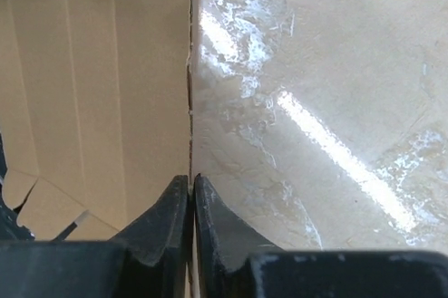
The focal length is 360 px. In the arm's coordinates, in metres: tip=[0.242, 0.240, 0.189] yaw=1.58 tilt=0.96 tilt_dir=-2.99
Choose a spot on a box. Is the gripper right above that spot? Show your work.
Box: pixel (87, 56)
Spot straight below the gripper: (231, 170)
Offset right in the image ≈ -0.085 m
Offset up in the image ≈ 0.078 m
Image right, in the arm's axes = (cos(yaw), sin(yaw)) = (cos(1.58), sin(1.58)) = (-0.009, 1.000)
Image up, in the arm's axes = (-sin(yaw), cos(yaw)) = (-1.000, -0.009)
Move = offset right · image right + offset up · image up = -0.085 · (-0.009, 1.000) + 0.078 · (-1.000, -0.009) = (-0.077, -0.086) m
New position = tip + move = (0.242, 0.240) + (-0.077, -0.086) = (0.165, 0.154) m
Length of the move = √((-0.077)² + (-0.086)²) = 0.115 m
Lined up (within 0.02 m)? 0.115 ≥ 0.02, so no
